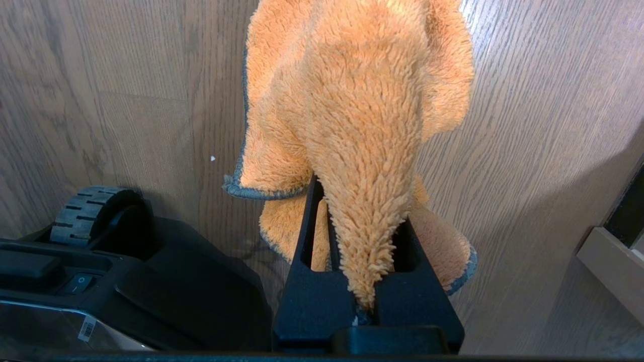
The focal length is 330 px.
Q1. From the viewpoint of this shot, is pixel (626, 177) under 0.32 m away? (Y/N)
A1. N

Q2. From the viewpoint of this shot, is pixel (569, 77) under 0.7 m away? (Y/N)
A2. Y

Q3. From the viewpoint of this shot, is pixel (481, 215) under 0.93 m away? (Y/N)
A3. Y

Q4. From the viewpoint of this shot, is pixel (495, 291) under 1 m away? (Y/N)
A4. Y

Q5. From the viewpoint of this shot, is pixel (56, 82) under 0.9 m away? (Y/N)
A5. Y

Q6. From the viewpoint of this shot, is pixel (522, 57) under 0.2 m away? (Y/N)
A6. N

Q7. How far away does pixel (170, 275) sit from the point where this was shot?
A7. 0.425 m

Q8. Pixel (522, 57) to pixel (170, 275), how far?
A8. 0.532 m

